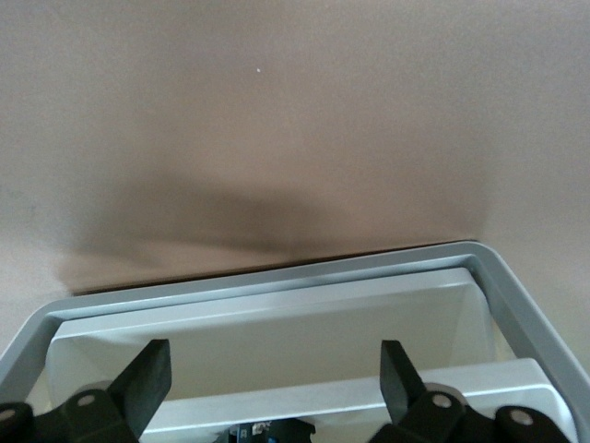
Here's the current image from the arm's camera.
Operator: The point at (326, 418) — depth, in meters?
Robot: 0.151m.
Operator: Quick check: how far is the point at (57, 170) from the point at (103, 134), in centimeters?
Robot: 3.5cm.
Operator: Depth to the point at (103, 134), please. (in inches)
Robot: 6.5in.
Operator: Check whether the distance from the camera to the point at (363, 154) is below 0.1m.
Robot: No.
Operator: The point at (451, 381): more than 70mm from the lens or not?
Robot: Yes.
